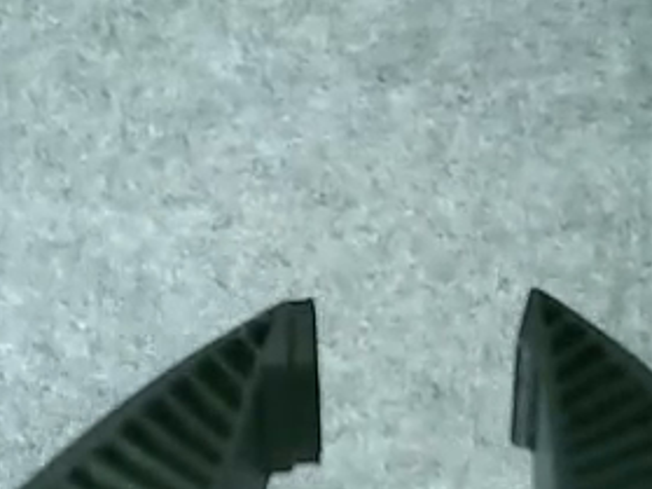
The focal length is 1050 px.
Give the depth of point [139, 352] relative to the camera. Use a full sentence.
The range from the camera to point [139, 352] is 30.4 centimetres.

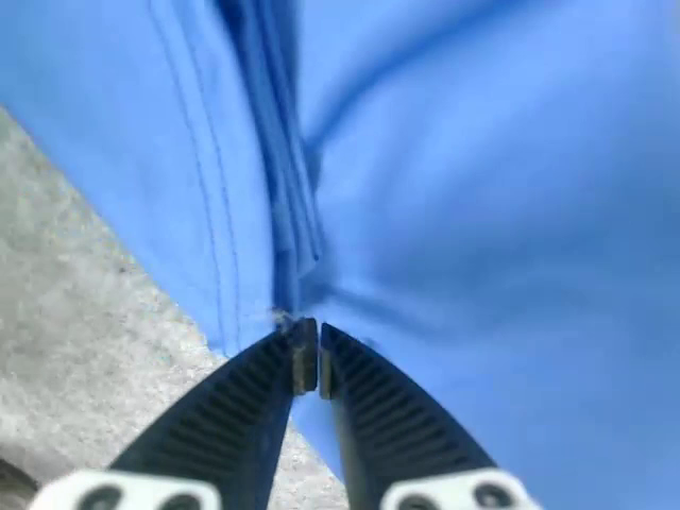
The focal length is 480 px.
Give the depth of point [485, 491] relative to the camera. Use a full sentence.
The range from the camera to point [485, 491] is 7.5 centimetres.

